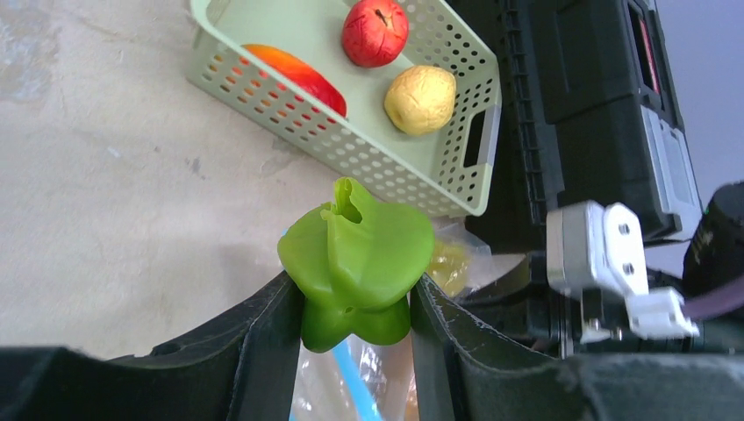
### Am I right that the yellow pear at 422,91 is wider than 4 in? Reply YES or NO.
NO.

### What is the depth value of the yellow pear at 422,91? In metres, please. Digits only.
0.381

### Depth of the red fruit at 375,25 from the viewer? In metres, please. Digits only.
0.361

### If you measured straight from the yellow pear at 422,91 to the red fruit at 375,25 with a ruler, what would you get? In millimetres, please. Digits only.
77

